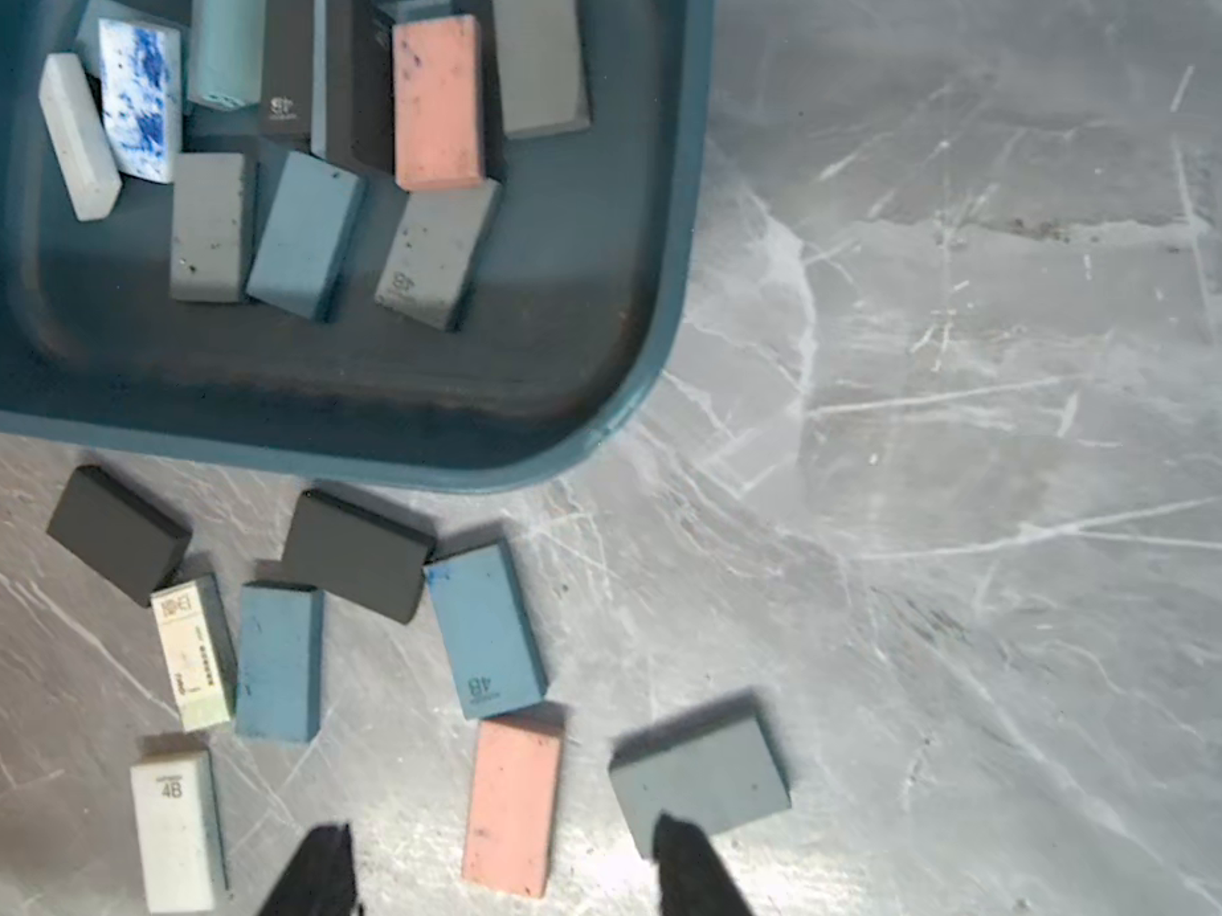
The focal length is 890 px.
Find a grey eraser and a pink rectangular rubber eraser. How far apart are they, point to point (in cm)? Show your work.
Grey eraser: at (211, 179), depth ≈ 28.2 cm
Pink rectangular rubber eraser: at (432, 46), depth ≈ 25.4 cm
Difference in the image plane ≈ 7.8 cm
Depth difference = 28.2 - 25.4 = 2.8 cm
Distance = √(difference in the image plane² + depth difference²) = √(7.8² + 2.8²) = 8.3 cm
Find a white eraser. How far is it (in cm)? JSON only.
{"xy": [176, 780], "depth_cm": 28.6}
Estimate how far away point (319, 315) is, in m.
0.278
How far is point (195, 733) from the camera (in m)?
0.296
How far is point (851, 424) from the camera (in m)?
0.248
